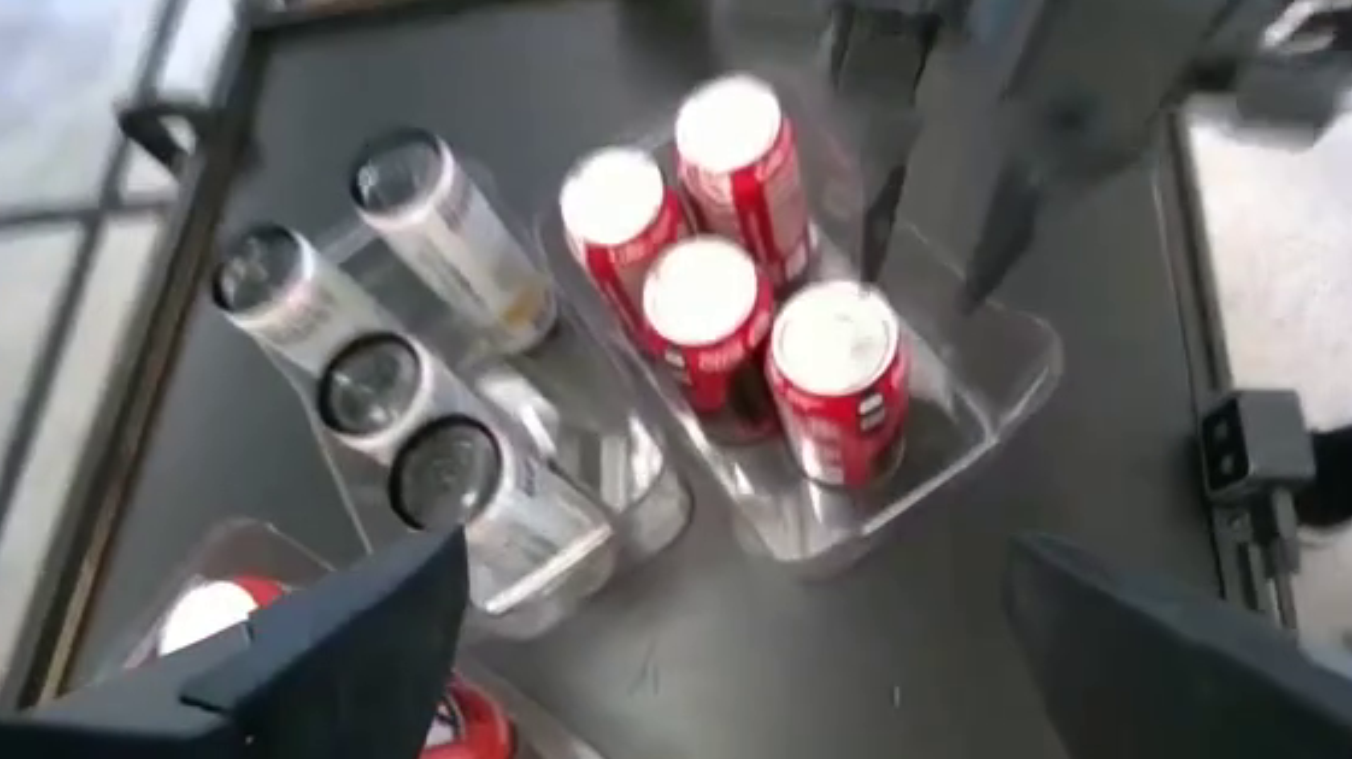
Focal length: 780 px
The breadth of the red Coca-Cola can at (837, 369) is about 0.06m.
